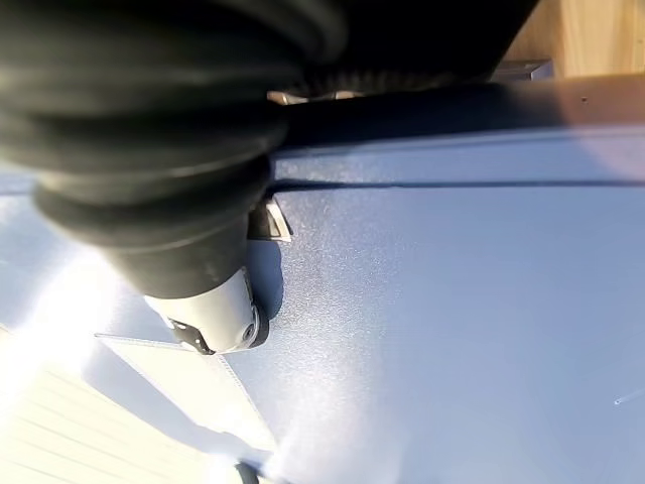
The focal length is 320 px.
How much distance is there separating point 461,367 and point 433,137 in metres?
0.074

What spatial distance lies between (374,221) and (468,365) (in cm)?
5.9

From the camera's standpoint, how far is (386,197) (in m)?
0.071

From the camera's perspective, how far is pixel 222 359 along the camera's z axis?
14.3cm

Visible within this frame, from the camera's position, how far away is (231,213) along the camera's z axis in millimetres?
66

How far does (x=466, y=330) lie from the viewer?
9.1 centimetres

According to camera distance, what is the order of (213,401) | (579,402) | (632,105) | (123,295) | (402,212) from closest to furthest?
1. (632,105)
2. (402,212)
3. (579,402)
4. (123,295)
5. (213,401)

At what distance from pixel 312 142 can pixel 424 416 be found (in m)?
0.113

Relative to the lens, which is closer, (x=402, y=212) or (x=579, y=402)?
(x=402, y=212)

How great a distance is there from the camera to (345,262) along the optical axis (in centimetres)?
8.6

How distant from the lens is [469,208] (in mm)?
65

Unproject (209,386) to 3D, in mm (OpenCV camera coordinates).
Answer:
(-50, 67, 163)

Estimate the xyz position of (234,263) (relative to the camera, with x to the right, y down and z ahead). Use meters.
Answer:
(-0.019, 0.002, 0.083)

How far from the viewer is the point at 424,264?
0.260 ft

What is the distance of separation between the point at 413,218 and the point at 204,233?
4.6cm

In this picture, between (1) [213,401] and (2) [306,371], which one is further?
(1) [213,401]

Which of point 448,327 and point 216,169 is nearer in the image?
point 216,169

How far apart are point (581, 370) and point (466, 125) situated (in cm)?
7.5

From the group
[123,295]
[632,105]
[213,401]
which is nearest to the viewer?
[632,105]

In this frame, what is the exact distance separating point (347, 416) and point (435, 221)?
109 mm

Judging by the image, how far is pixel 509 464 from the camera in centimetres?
13.5

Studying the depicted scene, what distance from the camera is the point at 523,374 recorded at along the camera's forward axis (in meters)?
0.094

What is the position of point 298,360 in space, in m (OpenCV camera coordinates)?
(-0.003, 0.041, 0.124)
